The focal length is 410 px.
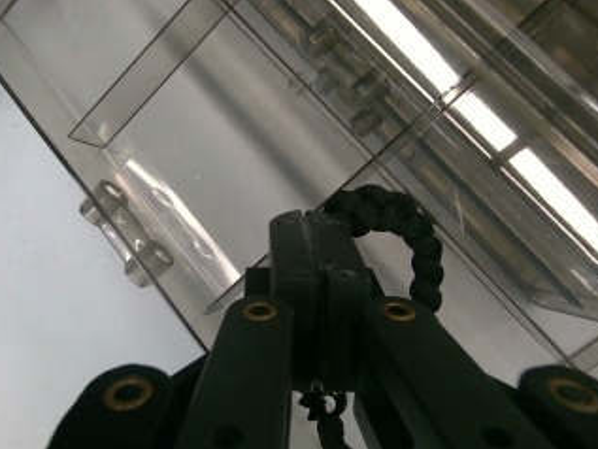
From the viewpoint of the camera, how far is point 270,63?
7.85 inches

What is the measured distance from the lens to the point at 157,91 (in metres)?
0.205

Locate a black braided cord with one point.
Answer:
[406, 229]

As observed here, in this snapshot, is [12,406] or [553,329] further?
[12,406]

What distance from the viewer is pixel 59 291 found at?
20.9cm

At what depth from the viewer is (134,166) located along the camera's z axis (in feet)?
0.671

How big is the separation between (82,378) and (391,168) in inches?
7.37

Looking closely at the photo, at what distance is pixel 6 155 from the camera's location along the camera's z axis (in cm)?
21.7

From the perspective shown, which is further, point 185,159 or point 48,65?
point 48,65

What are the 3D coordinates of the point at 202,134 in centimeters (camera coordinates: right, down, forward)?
(-4.8, -4.5, 20.1)

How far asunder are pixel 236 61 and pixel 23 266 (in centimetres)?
15.8

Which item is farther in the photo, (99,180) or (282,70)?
(282,70)

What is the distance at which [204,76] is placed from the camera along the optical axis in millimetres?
203

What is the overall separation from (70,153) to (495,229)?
0.165m

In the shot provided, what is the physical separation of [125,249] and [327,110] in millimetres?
116

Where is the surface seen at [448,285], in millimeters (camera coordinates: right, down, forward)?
(64, 27, 182)

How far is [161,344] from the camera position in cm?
20.0

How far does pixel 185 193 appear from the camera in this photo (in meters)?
0.201

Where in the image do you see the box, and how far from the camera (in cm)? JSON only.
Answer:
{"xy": [183, 168], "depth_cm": 20.1}
